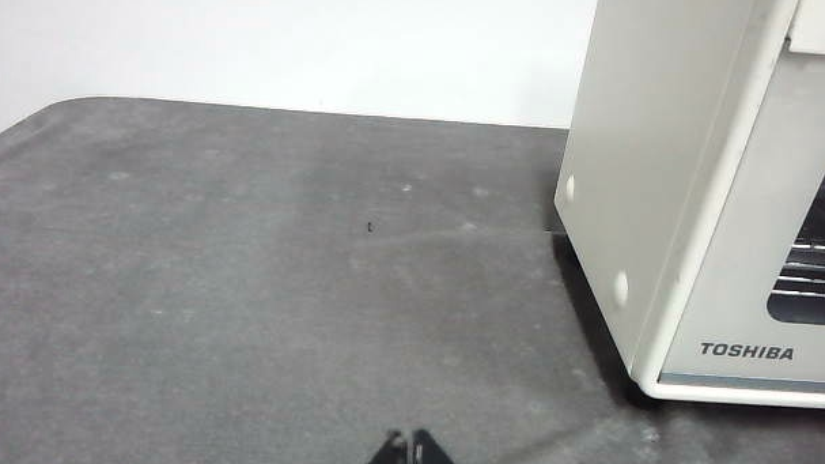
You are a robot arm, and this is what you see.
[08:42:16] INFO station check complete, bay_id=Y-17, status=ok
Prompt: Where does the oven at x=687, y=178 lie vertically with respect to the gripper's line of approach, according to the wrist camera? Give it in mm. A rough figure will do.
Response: up: 31

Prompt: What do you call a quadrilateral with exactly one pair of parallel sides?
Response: A trapezoid (trapezium in British English)

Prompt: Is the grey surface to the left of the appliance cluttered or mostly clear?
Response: Mostly clear

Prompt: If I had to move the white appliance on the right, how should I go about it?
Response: Unplug it, let it cool, lift with both hands

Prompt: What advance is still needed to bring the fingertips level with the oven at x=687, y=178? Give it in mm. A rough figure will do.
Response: 135

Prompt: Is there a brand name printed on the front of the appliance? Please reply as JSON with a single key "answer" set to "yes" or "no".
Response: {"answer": "yes"}

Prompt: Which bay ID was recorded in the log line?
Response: The recorded bay ID was Y-17.

